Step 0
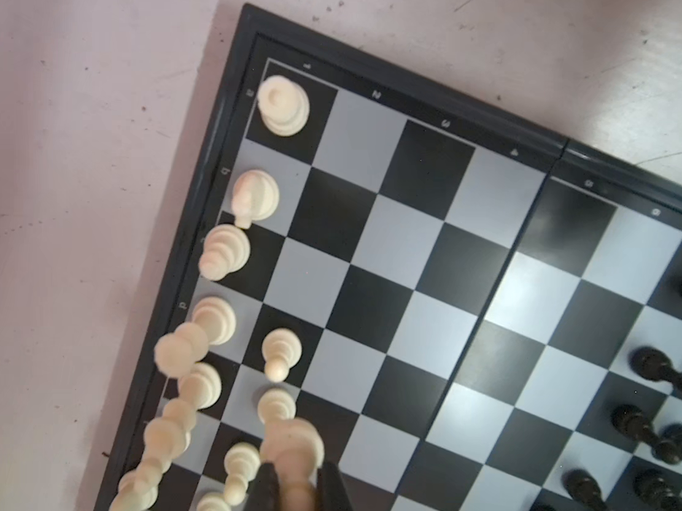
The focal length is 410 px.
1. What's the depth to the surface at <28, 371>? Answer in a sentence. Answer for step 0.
I'd say 18.7 centimeters.
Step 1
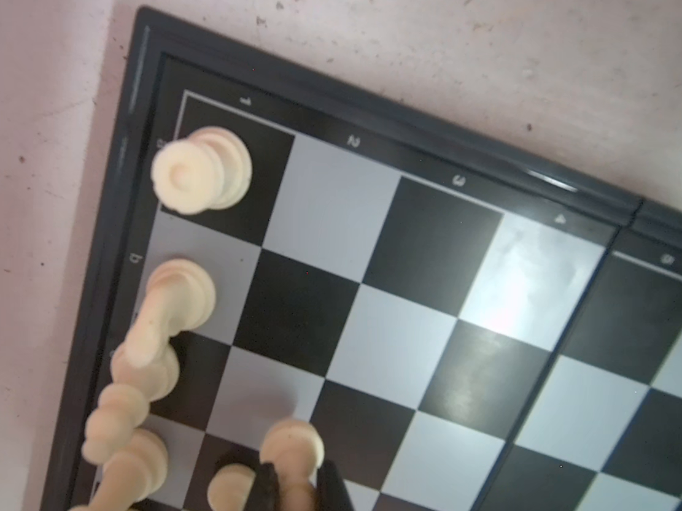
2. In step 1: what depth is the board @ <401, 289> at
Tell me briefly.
Approximately 11.0 centimeters.
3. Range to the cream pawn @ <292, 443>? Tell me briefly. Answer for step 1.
Close to 9.7 centimeters.
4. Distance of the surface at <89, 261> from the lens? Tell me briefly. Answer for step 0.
Approximately 17.9 centimeters.
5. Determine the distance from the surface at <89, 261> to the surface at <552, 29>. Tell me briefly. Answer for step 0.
roughly 21.6 centimeters
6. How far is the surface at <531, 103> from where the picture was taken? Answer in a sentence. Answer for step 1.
Its depth is about 12.2 centimeters.
